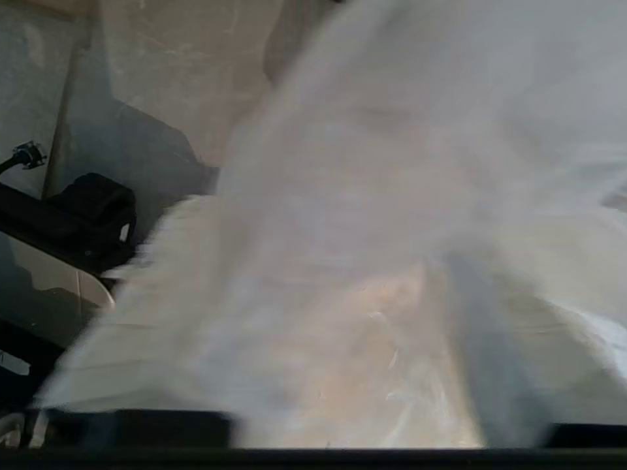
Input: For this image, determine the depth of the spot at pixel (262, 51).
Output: 53.3cm
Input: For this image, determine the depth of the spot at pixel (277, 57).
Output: 53.3cm
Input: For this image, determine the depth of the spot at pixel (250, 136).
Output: 56.4cm
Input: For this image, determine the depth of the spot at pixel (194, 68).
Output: 54.7cm
